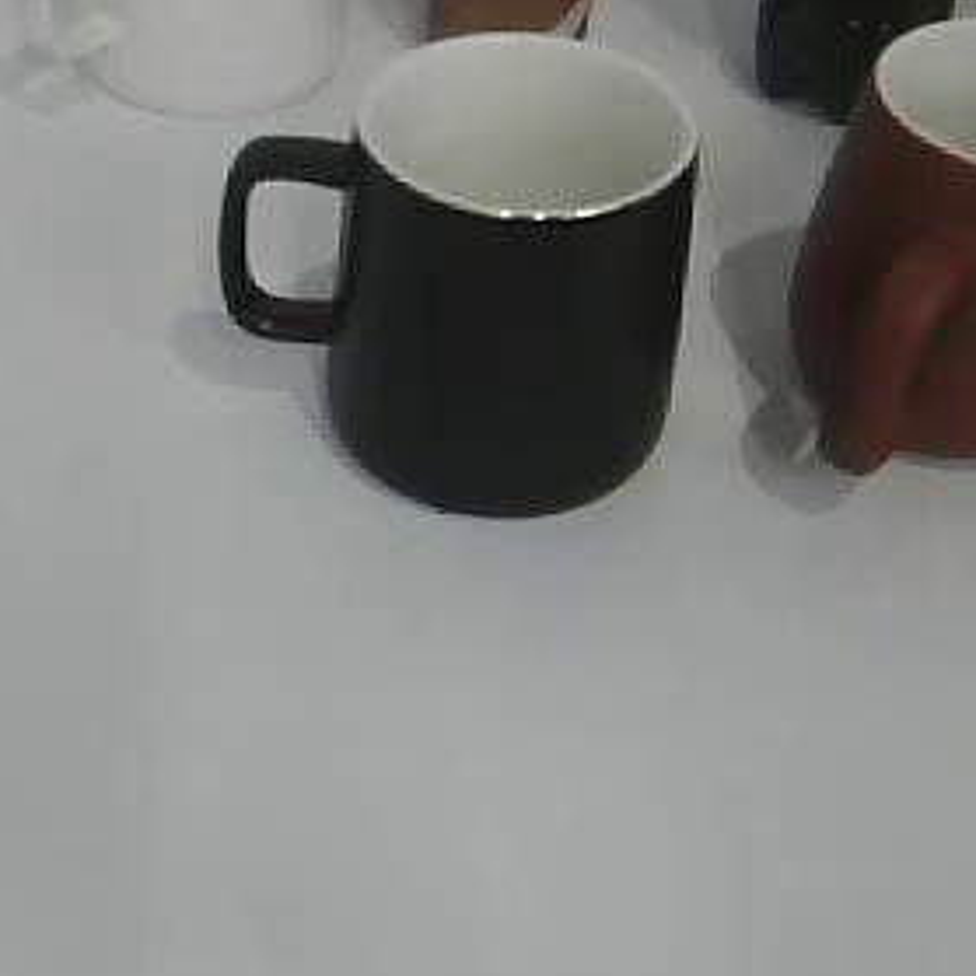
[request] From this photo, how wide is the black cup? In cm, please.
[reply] 11.6
